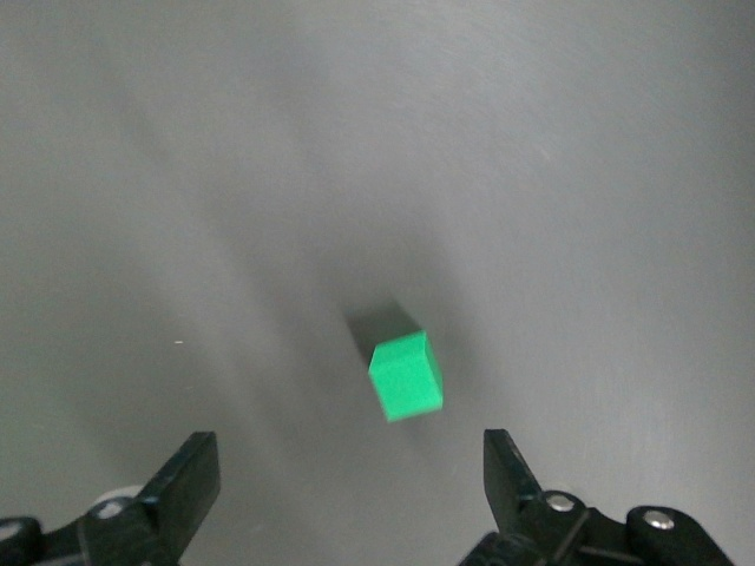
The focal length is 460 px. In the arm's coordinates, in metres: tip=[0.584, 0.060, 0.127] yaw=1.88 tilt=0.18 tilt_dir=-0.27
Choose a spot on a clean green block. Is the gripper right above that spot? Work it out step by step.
Clean green block: pixel (405, 372)
Where the gripper would land: (386, 334)
Offset right in the picture: about 0.014 m
Offset up in the picture: about -0.011 m
Picture right, in the arm's axes = (cos(yaw), sin(yaw)) = (cos(1.88), sin(1.88)) = (-0.304, 0.953)
Picture up, in the arm's axes = (-sin(yaw), cos(yaw)) = (-0.953, -0.304)
Move = offset right * picture right + offset up * picture up = 0.014 * (-0.304, 0.953) + (-0.011) * (-0.953, -0.304) = (0.006, 0.017) m
New position = tip + move = (0.584, 0.060) + (0.006, 0.017) = (0.590, 0.077) m
Distance to move = sqrt(0.006^2 + 0.017^2) = 0.018 m
Lined up (within 0.02 m)? 0.018 < 0.02, so yes
